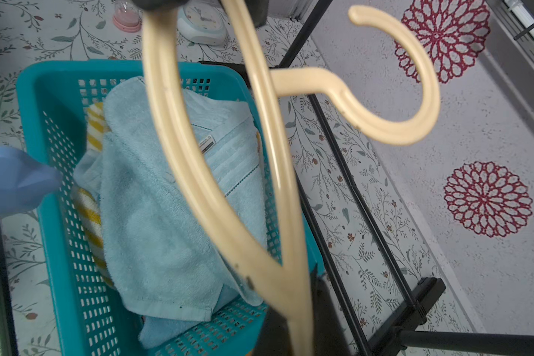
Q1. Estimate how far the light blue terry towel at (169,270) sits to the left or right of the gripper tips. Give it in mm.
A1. left 157

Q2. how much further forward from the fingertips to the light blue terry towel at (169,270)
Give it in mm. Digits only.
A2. 139

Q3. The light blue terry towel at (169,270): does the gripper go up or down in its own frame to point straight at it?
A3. down

